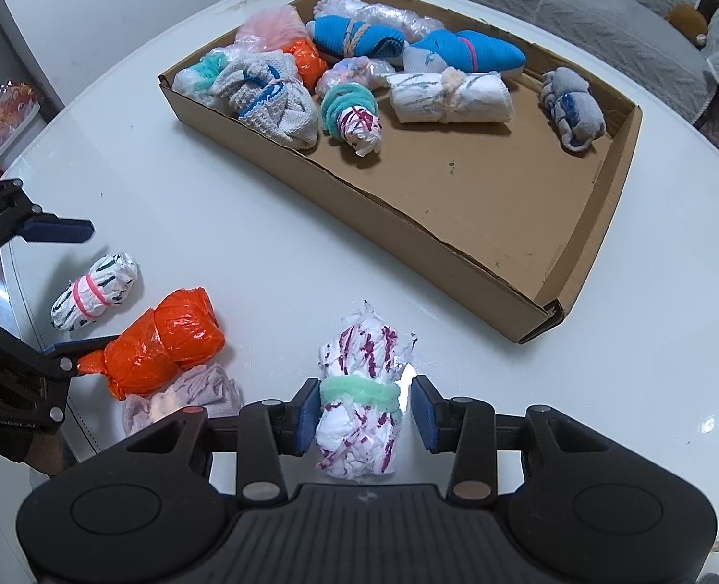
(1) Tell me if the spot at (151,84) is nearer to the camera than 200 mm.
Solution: no
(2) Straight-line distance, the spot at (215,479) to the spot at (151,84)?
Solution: 398 mm
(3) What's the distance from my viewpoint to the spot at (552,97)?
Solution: 216 mm
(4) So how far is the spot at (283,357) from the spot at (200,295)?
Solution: 52 mm
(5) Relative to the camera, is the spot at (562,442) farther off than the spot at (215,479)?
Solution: no
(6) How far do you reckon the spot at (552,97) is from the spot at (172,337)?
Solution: 299 mm
